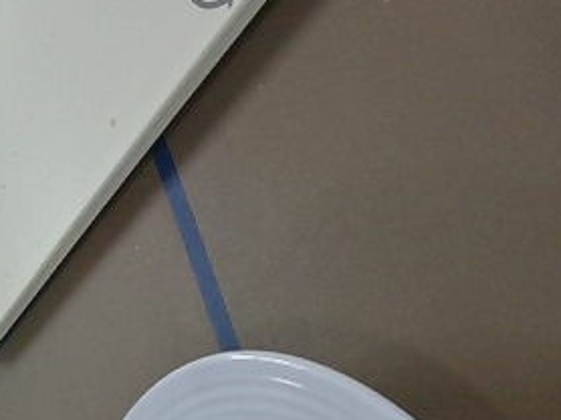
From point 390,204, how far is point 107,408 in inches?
6.69

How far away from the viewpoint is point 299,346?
28.0 cm

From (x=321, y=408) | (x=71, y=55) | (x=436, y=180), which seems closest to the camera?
(x=321, y=408)

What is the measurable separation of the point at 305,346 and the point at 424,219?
0.192ft

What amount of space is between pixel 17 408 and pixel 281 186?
21.9 cm

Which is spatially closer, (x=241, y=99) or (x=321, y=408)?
(x=321, y=408)

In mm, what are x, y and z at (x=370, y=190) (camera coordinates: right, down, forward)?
(24, -5, 260)

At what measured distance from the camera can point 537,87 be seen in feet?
0.725

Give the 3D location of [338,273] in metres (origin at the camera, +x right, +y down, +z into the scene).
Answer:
(0.016, 0.018, 0.268)

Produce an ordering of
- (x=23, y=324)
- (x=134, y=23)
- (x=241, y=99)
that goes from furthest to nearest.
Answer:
(x=23, y=324), (x=134, y=23), (x=241, y=99)

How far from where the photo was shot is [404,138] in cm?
25.1

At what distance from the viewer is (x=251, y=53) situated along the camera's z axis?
302 millimetres

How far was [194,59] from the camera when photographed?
0.301 m

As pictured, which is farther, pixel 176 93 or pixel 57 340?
pixel 57 340

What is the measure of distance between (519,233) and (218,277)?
0.118 m

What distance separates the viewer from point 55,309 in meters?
0.405

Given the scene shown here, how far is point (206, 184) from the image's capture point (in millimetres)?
320

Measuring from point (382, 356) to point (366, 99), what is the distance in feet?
0.230

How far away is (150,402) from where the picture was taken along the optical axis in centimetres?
27.9

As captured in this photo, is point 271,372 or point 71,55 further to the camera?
point 71,55

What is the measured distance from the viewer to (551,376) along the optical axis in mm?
214

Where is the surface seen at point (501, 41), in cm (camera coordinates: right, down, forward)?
(5.2, -4.0, 22.9)

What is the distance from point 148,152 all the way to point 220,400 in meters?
0.124
